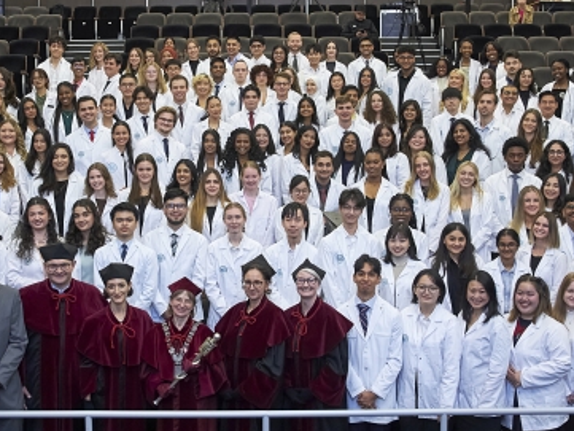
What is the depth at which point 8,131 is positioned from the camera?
8.41m

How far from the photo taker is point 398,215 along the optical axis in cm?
704

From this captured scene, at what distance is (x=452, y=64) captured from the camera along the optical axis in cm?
1253

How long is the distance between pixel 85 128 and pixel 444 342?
4589 mm

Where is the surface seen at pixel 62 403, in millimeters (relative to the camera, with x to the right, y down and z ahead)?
(-1352, 1131, 5760)

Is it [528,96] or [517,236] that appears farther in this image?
[528,96]

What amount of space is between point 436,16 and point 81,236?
436 inches

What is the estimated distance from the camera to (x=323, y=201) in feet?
26.1

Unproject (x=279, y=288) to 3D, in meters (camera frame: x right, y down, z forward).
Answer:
(-0.06, 0.50, 6.58)

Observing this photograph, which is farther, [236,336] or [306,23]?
[306,23]

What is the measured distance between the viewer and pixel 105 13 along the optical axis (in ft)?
54.2

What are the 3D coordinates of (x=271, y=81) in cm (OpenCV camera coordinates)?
(-17, -144, 1036)

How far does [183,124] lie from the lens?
9660mm

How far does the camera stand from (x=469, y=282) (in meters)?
5.78

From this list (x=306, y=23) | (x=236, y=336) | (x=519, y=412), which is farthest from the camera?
(x=306, y=23)

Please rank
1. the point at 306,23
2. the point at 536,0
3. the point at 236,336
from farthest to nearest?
the point at 536,0 > the point at 306,23 > the point at 236,336

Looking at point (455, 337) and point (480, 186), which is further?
point (480, 186)

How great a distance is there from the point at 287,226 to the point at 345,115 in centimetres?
269

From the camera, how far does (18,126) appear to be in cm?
872

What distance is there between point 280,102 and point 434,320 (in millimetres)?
4620

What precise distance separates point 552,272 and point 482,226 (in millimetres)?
1015

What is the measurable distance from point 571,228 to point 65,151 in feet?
12.8

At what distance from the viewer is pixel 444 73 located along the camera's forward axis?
1114cm
